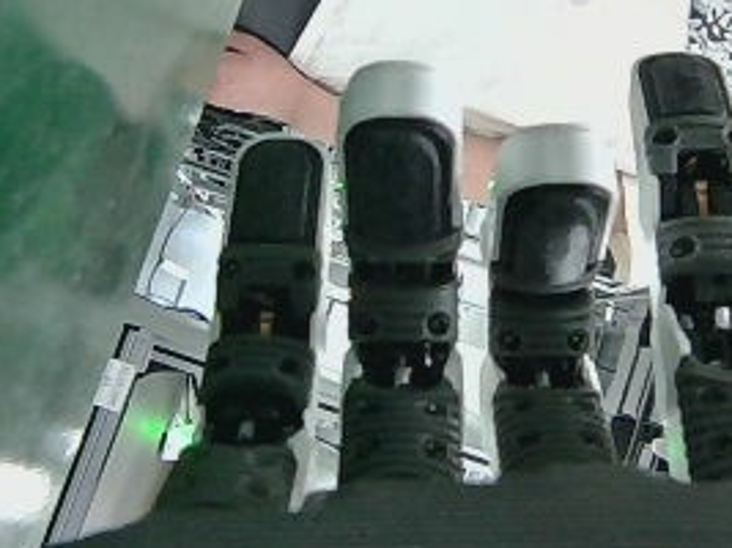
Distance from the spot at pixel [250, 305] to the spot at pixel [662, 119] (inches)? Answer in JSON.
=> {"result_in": 2.7}
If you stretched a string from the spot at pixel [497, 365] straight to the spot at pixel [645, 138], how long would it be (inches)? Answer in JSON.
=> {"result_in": 1.8}
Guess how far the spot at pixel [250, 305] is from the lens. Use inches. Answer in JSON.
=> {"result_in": 7.5}
